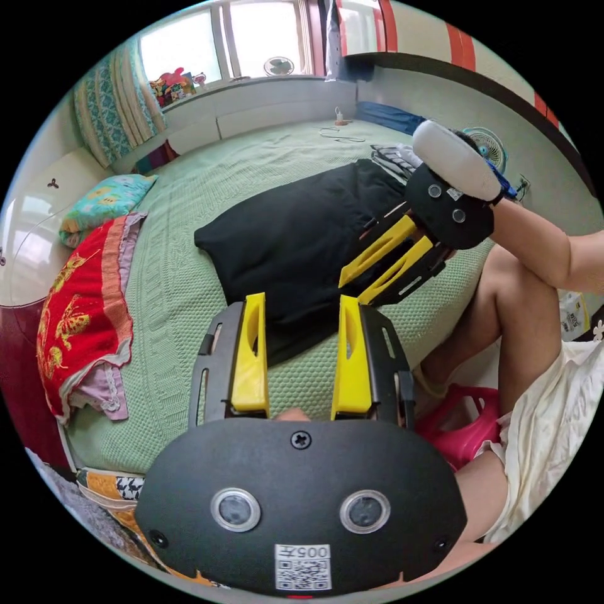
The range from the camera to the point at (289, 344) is 241 millimeters.
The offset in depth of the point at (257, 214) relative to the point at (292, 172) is -98 millimeters.
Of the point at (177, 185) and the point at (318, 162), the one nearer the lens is the point at (318, 162).
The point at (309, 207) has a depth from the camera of 352 millimeters.
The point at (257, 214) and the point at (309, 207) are 116 millimeters apart.
